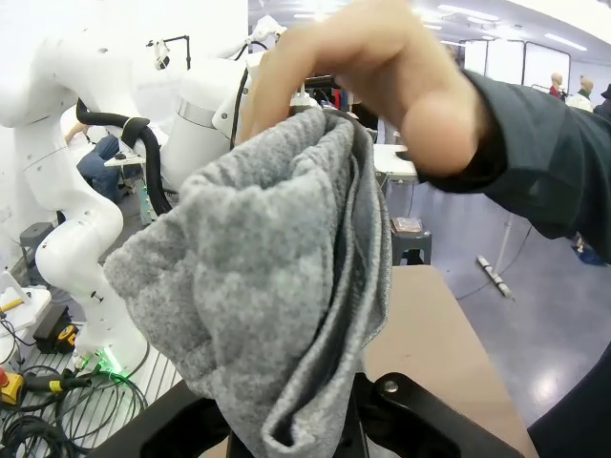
the point at [469, 312] distance from viewpoint (cm) = 195.6
the point at [101, 219] ↔ the point at [521, 379] distance (cm) = 192.2
the point at [88, 421] distance from viewpoint (cm) = 57.5
Euclidean distance the point at [564, 74] to the point at [88, 421] (cm) = 621.4
d(the point at [459, 330], the point at [17, 294]) (cm) = 123.1
